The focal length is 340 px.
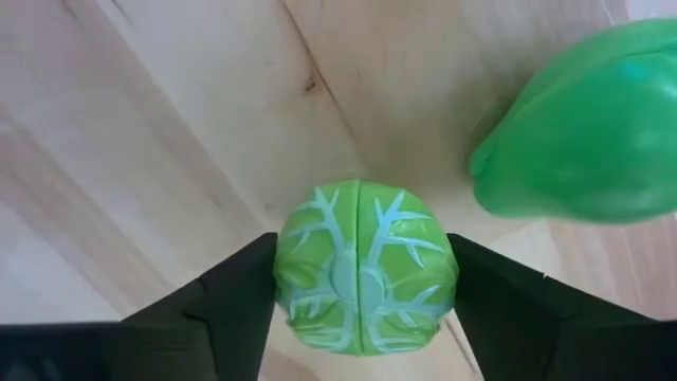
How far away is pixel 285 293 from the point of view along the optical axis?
0.281 ft

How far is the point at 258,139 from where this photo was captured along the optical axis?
11.1cm

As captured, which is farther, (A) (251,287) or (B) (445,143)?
(B) (445,143)

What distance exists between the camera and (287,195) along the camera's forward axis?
0.119 meters

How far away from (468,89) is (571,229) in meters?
0.069

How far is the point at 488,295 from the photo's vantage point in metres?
0.081

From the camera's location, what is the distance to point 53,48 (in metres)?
0.099

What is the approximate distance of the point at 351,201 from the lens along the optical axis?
8.6 cm

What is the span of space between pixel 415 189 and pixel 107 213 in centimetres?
10.7

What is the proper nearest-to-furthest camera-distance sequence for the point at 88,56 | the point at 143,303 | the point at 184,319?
the point at 184,319
the point at 88,56
the point at 143,303

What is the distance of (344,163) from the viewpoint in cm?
11.5

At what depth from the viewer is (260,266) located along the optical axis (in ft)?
0.272

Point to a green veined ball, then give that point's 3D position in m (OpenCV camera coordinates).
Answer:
[364,279], at (0.006, 0.021, 0.079)

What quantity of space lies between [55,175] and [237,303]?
0.090 metres

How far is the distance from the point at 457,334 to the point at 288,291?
0.094m

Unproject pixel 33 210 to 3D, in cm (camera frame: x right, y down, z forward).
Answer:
(-10.4, 0.7, 11.7)

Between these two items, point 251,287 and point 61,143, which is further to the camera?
point 61,143

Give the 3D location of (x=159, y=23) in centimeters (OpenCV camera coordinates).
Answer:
(-5.1, -4.8, 9.8)
